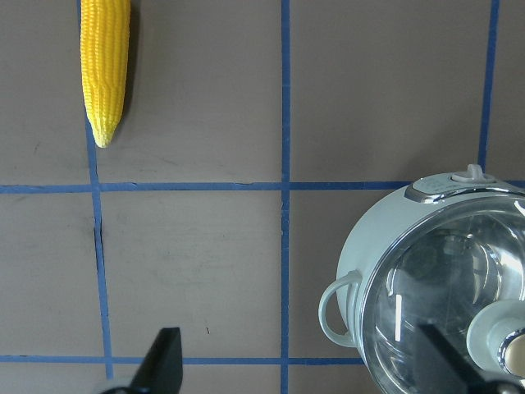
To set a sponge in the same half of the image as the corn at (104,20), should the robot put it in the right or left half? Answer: left
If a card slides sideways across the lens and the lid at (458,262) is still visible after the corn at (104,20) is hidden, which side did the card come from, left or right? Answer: left
